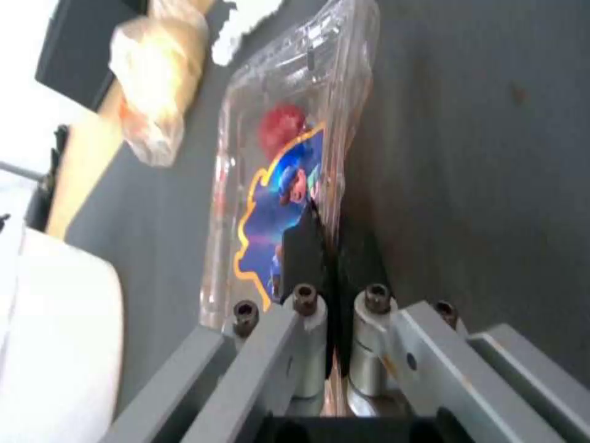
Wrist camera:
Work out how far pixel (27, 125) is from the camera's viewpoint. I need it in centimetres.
73.3 centimetres
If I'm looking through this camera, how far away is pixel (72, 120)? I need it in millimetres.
731 millimetres
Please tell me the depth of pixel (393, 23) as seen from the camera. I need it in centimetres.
15.2 centimetres
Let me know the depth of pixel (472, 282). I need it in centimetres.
10.7 centimetres
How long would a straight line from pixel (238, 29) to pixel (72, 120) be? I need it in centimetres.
71.6 centimetres
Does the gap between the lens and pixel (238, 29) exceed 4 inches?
Yes
